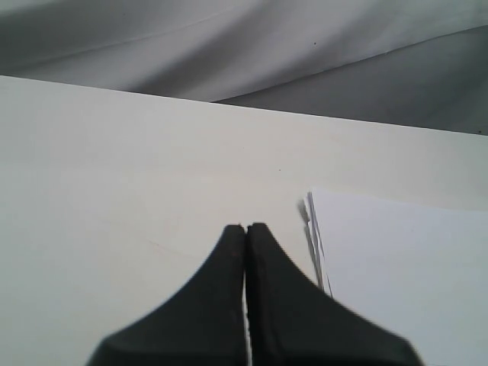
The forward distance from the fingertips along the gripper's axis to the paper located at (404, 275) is 0.21 meters.
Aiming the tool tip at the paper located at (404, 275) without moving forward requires 0.16 meters right and 0.16 meters down.
